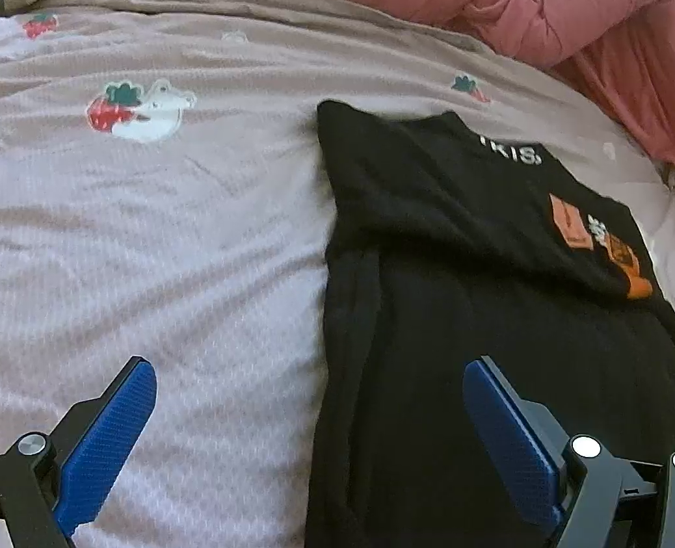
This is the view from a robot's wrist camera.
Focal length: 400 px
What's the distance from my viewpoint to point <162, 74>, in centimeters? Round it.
32
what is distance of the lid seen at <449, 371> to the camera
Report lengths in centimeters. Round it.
no lid in this image
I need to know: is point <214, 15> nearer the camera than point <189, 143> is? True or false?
false
